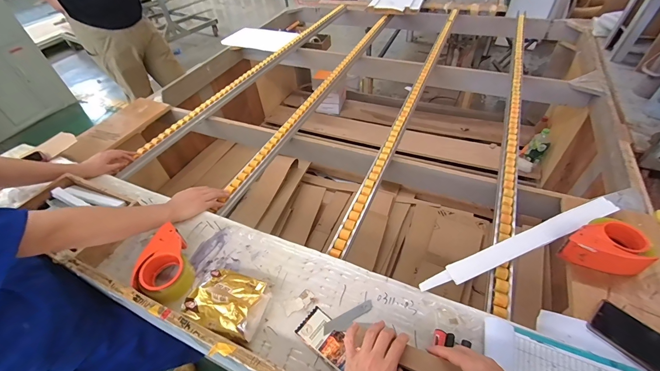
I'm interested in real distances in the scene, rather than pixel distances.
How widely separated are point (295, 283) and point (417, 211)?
0.902 metres

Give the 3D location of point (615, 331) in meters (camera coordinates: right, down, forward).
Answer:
(0.519, 0.265, 0.533)

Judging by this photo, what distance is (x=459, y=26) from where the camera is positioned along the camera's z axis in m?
1.703

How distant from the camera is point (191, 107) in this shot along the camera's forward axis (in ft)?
5.007

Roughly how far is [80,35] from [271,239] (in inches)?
64.99

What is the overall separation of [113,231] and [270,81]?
1.595 m

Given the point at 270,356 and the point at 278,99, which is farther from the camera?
the point at 278,99

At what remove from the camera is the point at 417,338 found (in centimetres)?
51.5

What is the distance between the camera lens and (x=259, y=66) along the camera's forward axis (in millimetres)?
1368

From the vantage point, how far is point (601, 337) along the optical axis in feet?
1.754

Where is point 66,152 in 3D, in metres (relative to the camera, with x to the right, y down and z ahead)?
(-0.920, -0.114, 1.023)

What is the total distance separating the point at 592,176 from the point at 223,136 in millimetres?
1431

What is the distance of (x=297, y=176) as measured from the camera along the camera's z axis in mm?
1545

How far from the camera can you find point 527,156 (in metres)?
1.605

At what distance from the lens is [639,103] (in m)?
1.863

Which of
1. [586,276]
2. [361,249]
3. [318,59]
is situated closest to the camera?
[586,276]

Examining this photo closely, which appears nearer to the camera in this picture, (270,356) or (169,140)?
(270,356)

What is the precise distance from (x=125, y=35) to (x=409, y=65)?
59.13 inches

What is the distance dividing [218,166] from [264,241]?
79.3 cm

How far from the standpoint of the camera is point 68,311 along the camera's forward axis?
614 mm

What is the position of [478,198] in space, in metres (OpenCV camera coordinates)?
(0.469, 0.042, 0.925)

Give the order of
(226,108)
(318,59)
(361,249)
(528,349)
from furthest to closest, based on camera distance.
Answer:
(226,108) → (318,59) → (361,249) → (528,349)
